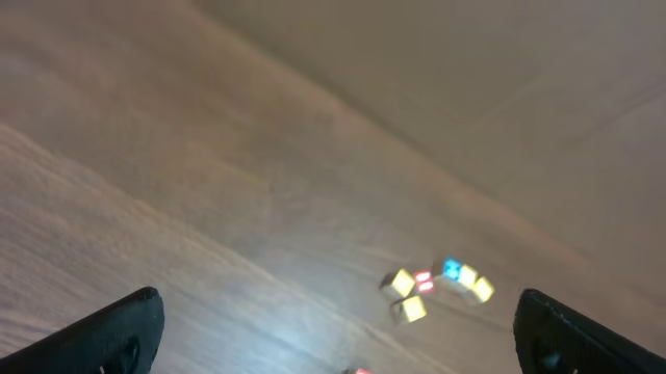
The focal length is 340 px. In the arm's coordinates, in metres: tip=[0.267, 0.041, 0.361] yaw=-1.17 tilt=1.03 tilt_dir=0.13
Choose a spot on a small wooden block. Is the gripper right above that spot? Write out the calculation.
Small wooden block: at (408, 310)
Going straight down, the gripper lands at: (204, 361)
Error right in the picture ≈ 0.267 m
Error up in the picture ≈ 0.072 m
Picture right, in the arm's axes = (cos(yaw), sin(yaw)) = (cos(-1.17), sin(-1.17)) = (0.390, -0.921)
Picture up, in the arm's axes = (-sin(yaw), cos(yaw)) = (0.921, 0.390)
Move = error right × picture right + error up × picture up = 0.267 × (0.390, -0.921) + 0.072 × (0.921, 0.390) = (0.170, -0.218) m
Target = tip + move = (0.267, 0.041) + (0.170, -0.218) = (0.437, -0.177) m
Length of the move = √(0.170² + (-0.218)²) = 0.276 m
Lined up (within 0.02 m)? 0.276 ≥ 0.02, so no
